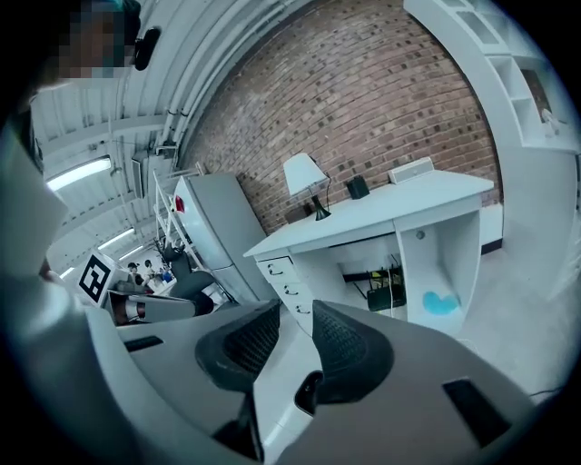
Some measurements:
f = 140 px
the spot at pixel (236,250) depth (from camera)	1.13 m
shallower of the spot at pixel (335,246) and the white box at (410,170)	The white box at (410,170)
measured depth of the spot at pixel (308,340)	0.84 m
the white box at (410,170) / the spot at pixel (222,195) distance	1.42 m
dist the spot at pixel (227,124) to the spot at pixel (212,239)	1.24 m
